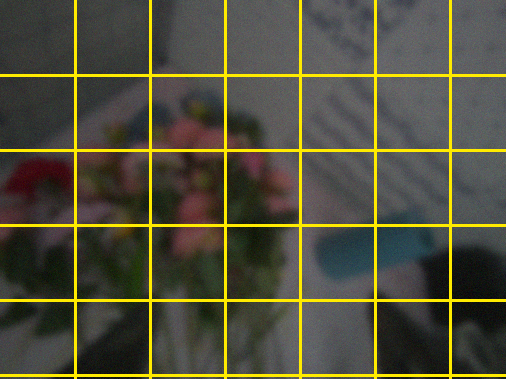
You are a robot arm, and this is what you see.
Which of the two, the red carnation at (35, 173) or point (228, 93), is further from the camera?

point (228, 93)

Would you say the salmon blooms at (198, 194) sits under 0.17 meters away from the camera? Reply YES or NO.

NO

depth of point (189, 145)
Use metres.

0.343

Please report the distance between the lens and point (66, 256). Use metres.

0.300

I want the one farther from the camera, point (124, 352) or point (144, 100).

point (144, 100)

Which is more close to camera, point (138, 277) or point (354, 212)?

point (138, 277)

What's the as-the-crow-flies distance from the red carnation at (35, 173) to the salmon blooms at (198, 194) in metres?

0.195

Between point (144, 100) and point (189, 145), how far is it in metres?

0.198

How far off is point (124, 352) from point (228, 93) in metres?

0.564

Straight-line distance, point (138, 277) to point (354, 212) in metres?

0.589

